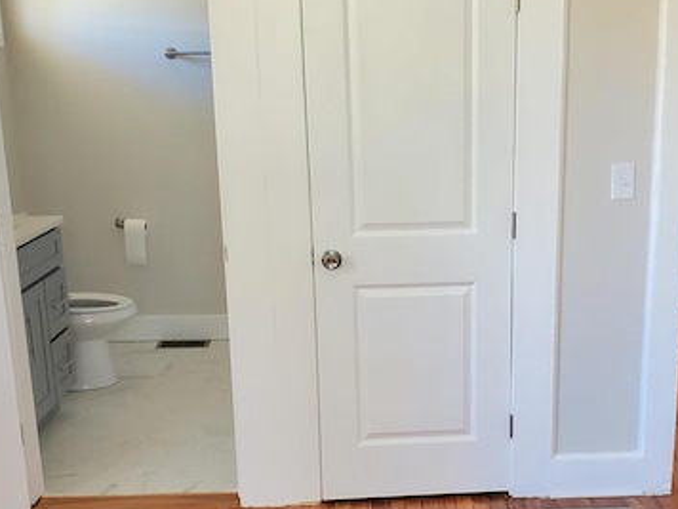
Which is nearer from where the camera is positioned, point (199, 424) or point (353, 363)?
point (353, 363)

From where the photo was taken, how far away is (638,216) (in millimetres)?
2901

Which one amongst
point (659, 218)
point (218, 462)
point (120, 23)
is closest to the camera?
point (659, 218)

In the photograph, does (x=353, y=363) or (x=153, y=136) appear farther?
(x=153, y=136)

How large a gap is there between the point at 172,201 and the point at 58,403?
147 centimetres

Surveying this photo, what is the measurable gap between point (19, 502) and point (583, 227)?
216 cm

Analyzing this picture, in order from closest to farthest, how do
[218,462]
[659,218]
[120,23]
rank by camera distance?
[659,218]
[218,462]
[120,23]

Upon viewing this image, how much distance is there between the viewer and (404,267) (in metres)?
2.96

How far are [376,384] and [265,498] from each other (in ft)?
1.88

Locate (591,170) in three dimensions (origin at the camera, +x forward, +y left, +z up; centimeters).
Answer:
(288, -85, 28)

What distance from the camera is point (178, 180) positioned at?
5095mm

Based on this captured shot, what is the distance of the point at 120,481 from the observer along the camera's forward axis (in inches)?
133

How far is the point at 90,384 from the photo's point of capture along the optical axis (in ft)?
14.6

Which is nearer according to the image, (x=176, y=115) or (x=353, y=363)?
(x=353, y=363)

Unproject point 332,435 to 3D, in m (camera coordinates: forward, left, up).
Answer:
(3.08, 0.02, -0.64)

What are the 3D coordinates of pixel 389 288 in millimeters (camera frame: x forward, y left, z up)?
(2980, -174, -118)

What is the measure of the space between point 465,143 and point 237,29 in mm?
806

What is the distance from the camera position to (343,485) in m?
3.11

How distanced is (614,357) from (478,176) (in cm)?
81

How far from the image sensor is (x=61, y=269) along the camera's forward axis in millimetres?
4189

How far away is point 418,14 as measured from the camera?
280cm

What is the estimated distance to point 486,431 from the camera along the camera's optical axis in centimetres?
307

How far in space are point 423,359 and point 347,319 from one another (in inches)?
12.0
